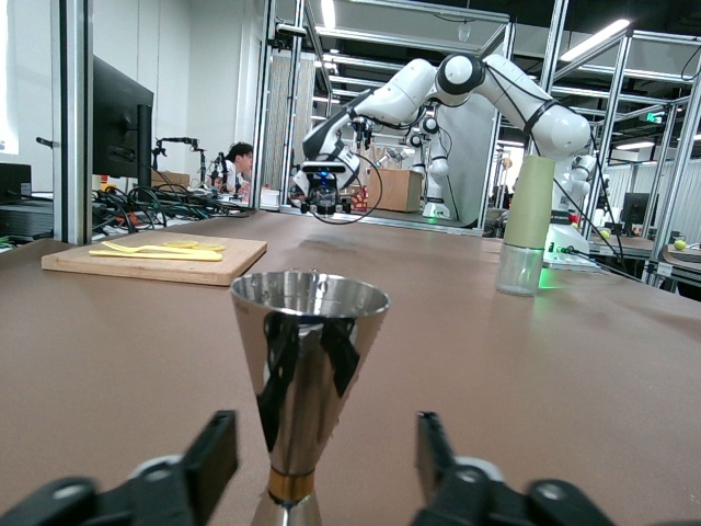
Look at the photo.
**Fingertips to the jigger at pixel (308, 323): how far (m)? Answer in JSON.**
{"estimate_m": 0.078}

